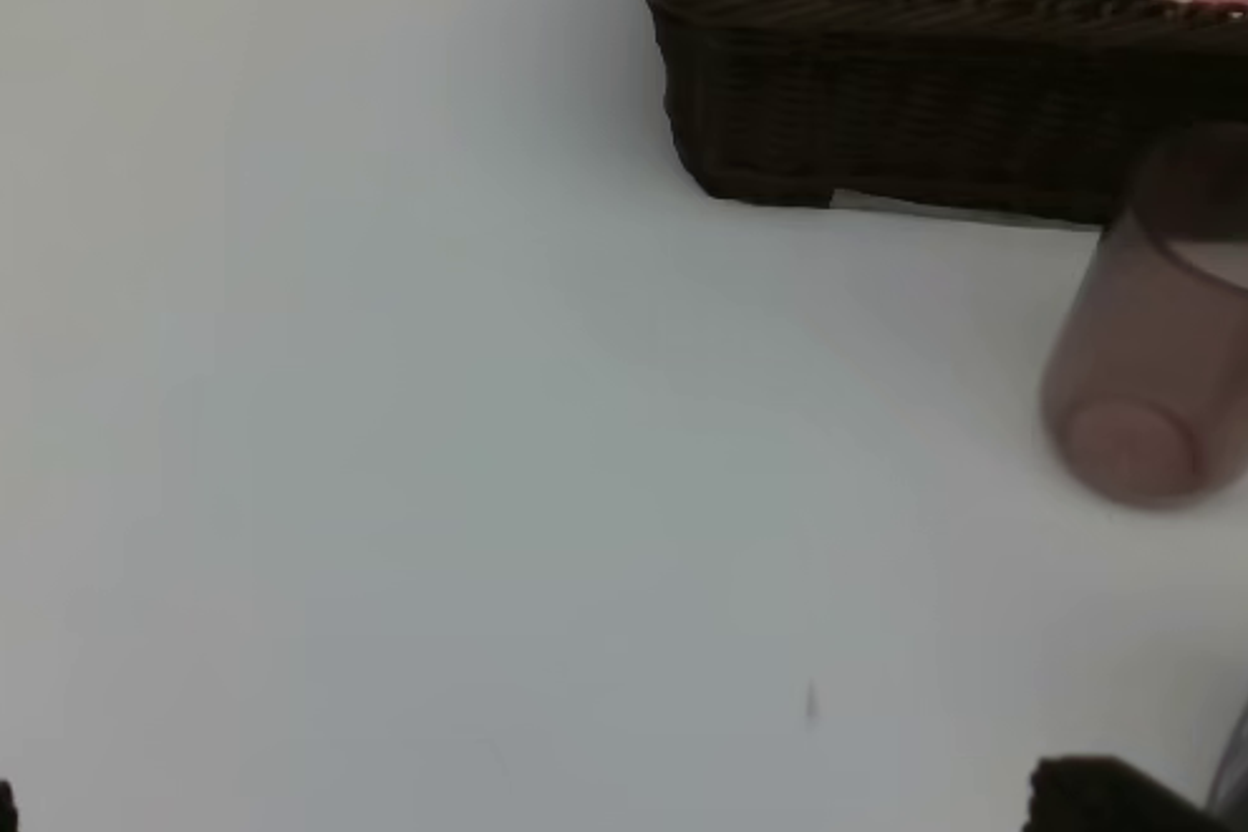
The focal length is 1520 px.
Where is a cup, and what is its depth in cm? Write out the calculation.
Position in the image: (1158, 381)
Endpoints: (1157, 144), (1157, 505)
Apparent size = 505 - 144 = 361 px
Real size ≈ 10.6 cm
Distance = focal length × real size / apparent size = 1520 × 10.6 / 361 = 44.6 cm
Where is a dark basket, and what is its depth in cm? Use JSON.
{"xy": [911, 16], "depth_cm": 44.7}
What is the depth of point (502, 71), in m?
0.58
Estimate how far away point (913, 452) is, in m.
0.47
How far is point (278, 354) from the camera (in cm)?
48.9
